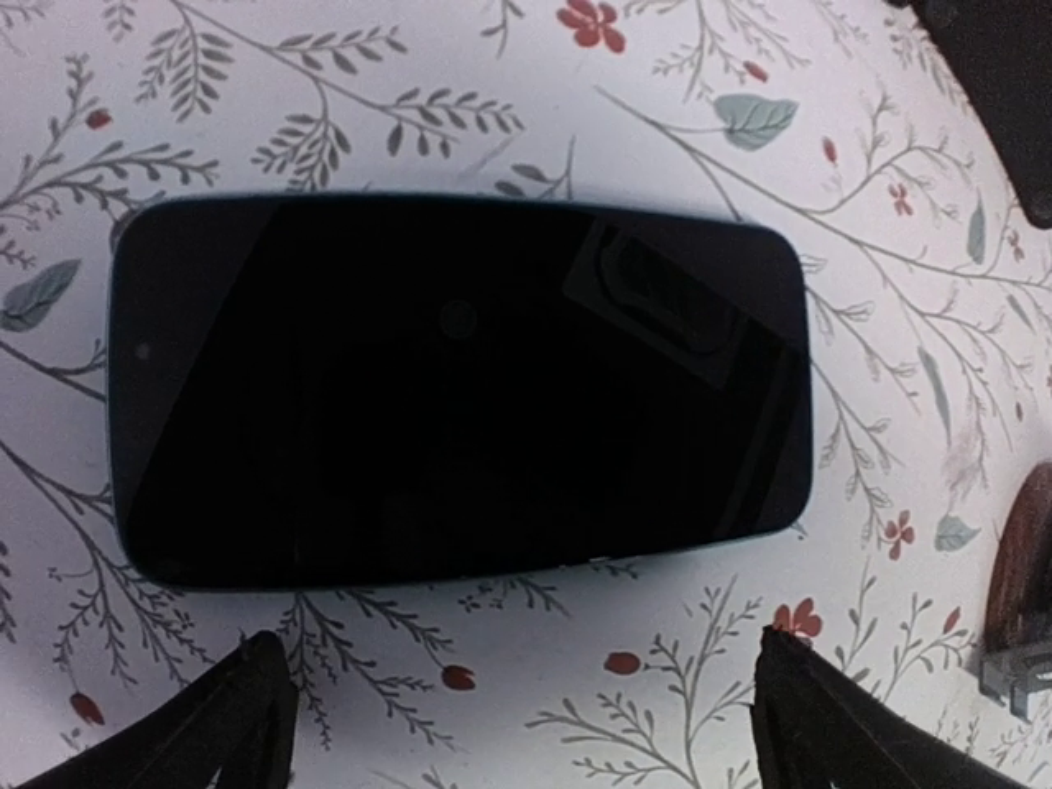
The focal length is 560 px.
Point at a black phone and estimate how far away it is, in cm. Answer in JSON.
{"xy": [370, 390], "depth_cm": 9.5}
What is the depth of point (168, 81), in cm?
9.4
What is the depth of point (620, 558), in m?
0.11
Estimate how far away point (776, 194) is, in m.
0.13
